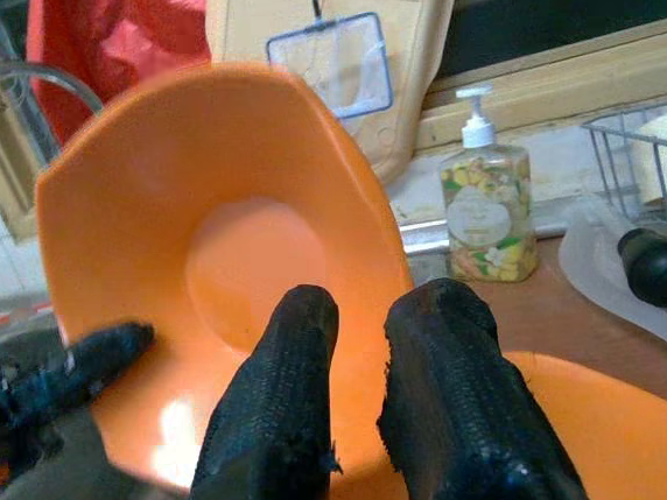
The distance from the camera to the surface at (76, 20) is 62 centimeters.
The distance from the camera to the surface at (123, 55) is 63 centimeters.
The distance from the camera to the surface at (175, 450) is 24 centimeters.
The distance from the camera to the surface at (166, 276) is 28 centimeters.
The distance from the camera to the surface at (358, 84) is 51 centimeters.
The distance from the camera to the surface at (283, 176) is 23 centimeters.
